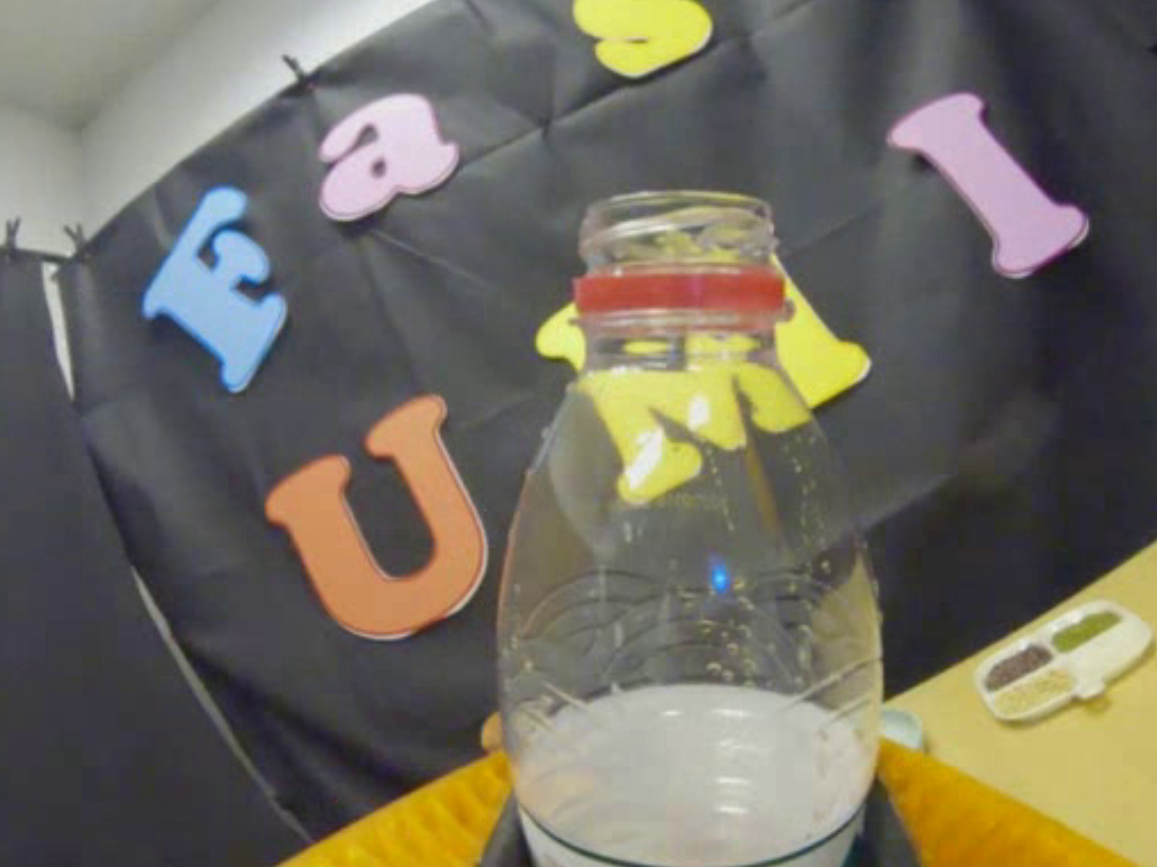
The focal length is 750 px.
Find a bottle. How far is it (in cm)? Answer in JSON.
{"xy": [692, 605], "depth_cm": 9.8}
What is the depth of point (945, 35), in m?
0.91
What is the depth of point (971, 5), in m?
0.91
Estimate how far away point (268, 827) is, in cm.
79.4
